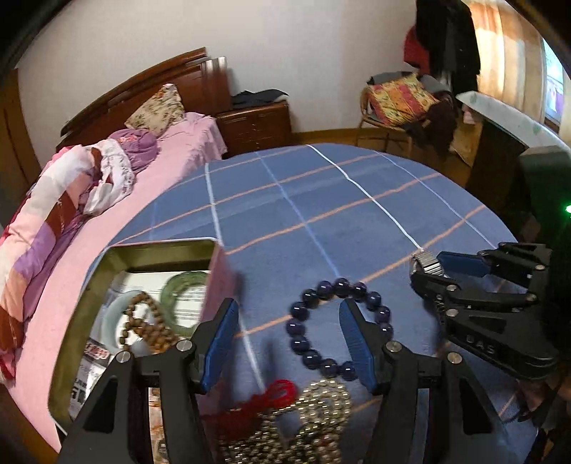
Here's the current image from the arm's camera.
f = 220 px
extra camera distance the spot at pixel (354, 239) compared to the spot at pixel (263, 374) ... 7.5 cm
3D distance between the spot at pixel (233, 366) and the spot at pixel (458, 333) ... 15.0 cm
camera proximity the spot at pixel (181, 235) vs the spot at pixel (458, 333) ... the spot at pixel (458, 333)
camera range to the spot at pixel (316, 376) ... 13.3 cm
